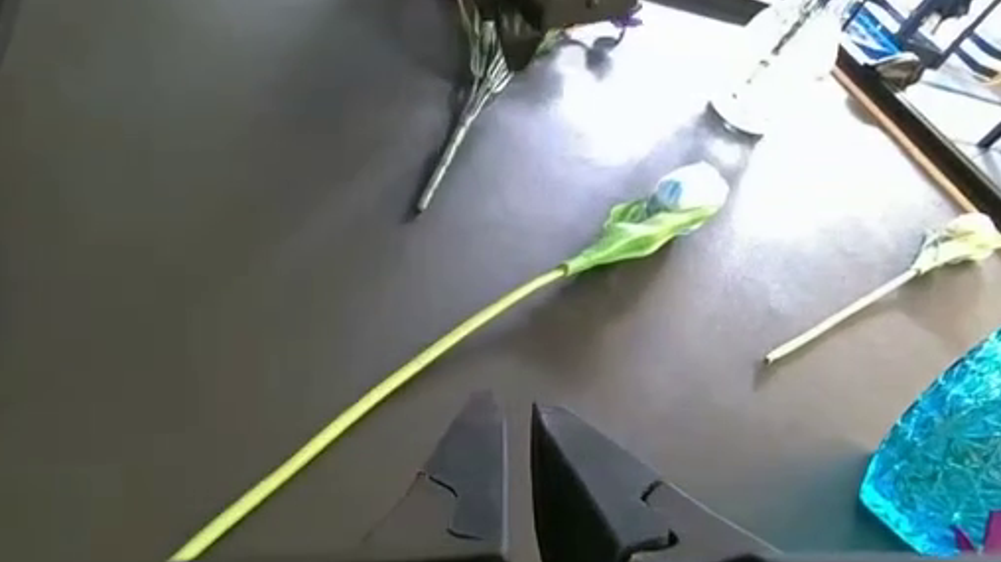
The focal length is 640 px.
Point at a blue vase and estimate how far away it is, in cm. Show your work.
Position in the image: (988, 450)
Endpoints: (979, 346), (979, 539)
Apparent span = 539 - 346 = 193 px
Physical span ≈ 8.1 cm
Depth = focal length · physical span / apparent span = 640 · 8.1 / 193 = 26.9 cm
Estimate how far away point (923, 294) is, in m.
0.436
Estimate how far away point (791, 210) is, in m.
0.445
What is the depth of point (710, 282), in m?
0.354
